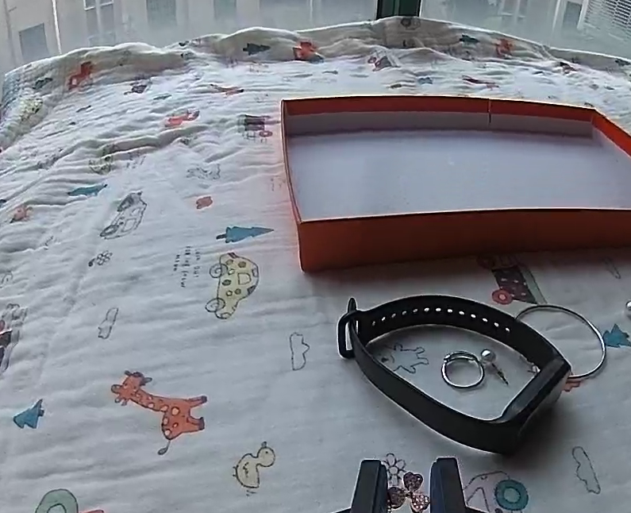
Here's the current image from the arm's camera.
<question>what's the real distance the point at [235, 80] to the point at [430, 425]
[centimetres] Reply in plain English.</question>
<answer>Going straight from the point at [235, 80] to the point at [430, 425] covers 44.9 centimetres.</answer>
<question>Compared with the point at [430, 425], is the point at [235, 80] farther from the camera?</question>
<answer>yes</answer>
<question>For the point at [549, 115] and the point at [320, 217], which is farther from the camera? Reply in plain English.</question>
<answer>Of the pair the point at [549, 115] and the point at [320, 217], the one farther out is the point at [549, 115].</answer>
